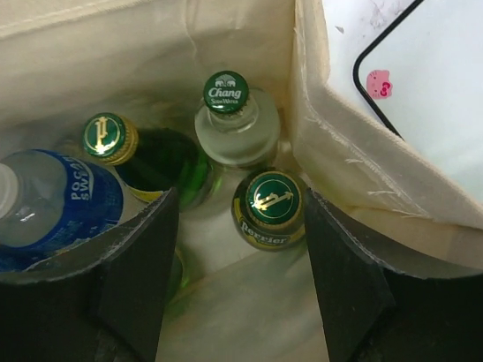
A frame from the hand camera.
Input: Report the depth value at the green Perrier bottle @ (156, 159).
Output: 23.5 centimetres
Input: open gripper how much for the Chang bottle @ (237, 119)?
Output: 5.9 centimetres
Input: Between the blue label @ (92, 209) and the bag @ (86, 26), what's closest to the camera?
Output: the bag
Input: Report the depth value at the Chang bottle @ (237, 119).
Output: 21.2 centimetres
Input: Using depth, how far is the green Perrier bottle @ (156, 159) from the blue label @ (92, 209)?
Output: 5.2 centimetres
